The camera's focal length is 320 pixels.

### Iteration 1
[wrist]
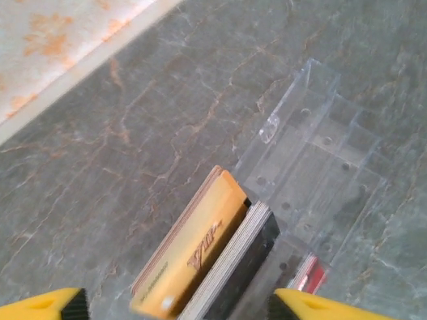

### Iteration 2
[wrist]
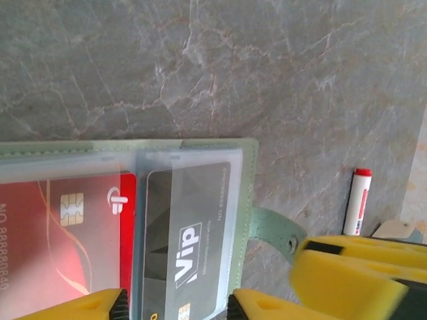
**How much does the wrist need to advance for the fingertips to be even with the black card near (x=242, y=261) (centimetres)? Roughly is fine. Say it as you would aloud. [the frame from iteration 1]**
eight centimetres

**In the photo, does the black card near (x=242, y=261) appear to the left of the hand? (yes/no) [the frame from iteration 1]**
no

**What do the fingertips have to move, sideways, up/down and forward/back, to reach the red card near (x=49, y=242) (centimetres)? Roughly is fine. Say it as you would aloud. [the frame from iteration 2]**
four centimetres to the left, one centimetre up and two centimetres forward

